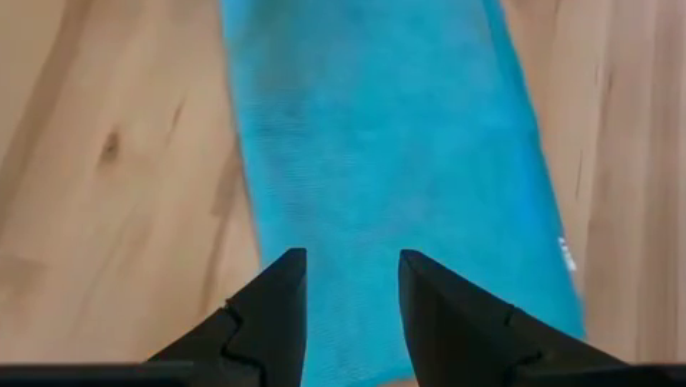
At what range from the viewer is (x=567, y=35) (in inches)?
13.77

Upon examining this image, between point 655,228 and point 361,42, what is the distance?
0.803ft

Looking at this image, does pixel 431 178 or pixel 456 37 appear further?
pixel 456 37

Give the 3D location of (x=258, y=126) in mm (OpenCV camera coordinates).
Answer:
(-50, -39, 270)

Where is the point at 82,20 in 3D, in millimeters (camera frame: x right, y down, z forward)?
(-148, -98, 251)

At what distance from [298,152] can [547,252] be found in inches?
6.88

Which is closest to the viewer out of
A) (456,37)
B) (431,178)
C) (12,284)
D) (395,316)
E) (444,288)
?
(444,288)

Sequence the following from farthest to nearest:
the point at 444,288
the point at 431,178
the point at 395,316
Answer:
the point at 431,178 > the point at 395,316 > the point at 444,288

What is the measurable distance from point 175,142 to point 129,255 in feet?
0.218

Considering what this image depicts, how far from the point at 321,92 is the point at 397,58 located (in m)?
0.059

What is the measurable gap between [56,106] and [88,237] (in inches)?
2.89

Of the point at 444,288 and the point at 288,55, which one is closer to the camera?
the point at 444,288

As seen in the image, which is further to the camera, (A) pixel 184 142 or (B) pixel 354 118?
(B) pixel 354 118

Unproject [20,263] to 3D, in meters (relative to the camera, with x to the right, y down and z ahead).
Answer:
(-0.162, 0.035, 0.222)

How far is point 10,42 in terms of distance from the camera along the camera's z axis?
237mm

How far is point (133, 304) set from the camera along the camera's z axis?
234 mm

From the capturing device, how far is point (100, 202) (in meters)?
0.237

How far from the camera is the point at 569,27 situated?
0.352 metres

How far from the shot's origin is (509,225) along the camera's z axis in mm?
305

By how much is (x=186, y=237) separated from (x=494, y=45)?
0.243m

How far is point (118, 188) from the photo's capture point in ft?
0.792

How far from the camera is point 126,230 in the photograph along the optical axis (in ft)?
0.784

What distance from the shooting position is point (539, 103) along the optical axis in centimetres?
33.1
